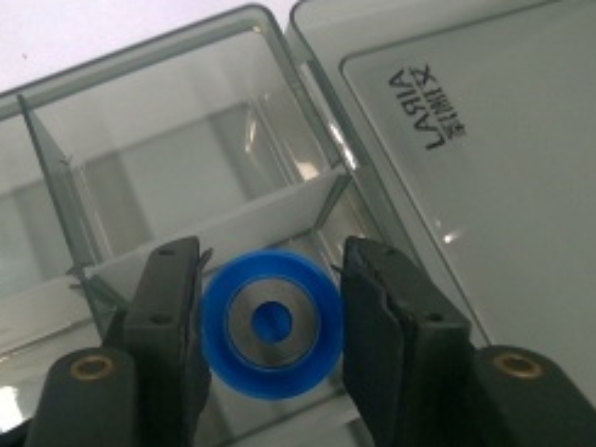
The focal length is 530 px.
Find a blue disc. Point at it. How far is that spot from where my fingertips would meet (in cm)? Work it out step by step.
Where the fingertips would meet: at (266, 288), depth ≈ 11.2 cm
Blue disc: at (271, 382), depth ≈ 9.3 cm
Forward = object depth − fingertip depth = 9.3 − 11.2 = -1.9 cm
Right of the fingertips ≈ -0.1 cm
Down from the fingertips ≈ 1.5 cm
Total distance = √(forward² + right² + down²) = √((-1.9)² + (-0.1)² + 1.5²) = 2.4 cm
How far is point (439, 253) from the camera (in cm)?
14.8
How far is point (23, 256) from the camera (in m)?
0.156
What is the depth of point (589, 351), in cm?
14.3
